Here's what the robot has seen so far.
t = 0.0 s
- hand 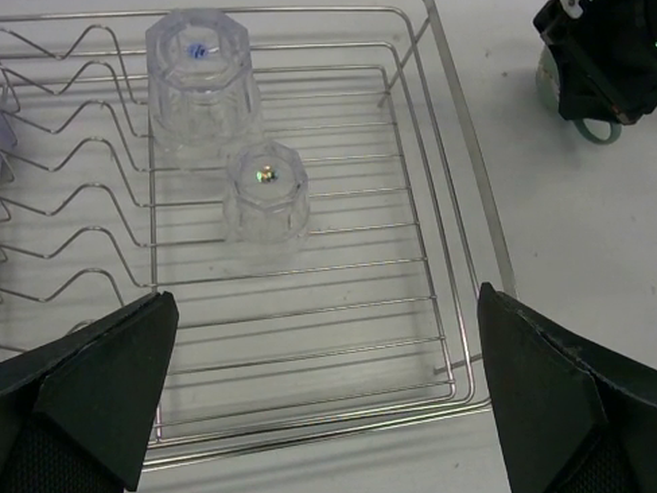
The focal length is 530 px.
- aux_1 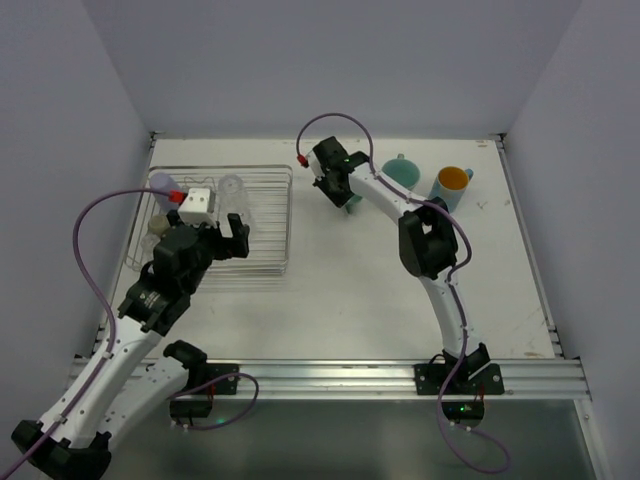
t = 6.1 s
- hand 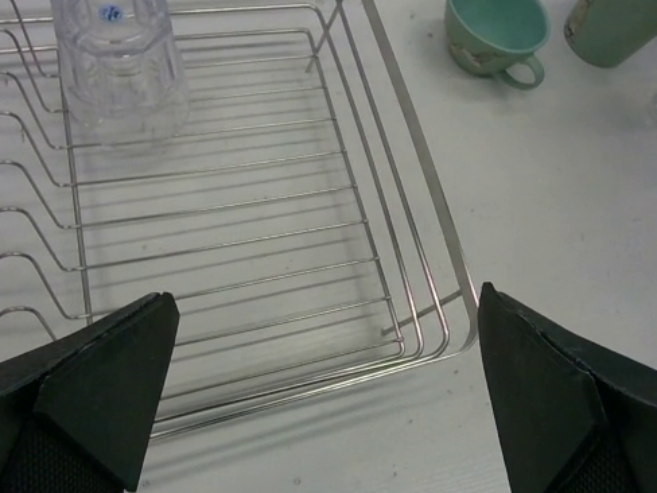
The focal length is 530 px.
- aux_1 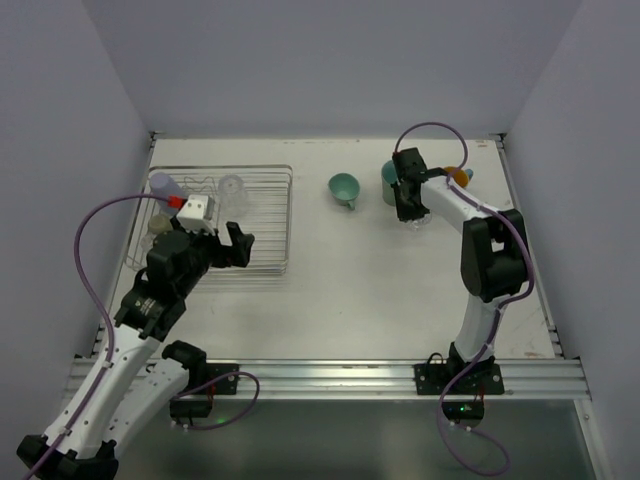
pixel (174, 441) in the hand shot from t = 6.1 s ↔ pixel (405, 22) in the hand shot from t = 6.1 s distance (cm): 41
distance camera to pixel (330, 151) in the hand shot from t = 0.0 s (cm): 44
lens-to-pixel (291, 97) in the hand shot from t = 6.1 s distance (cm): 44
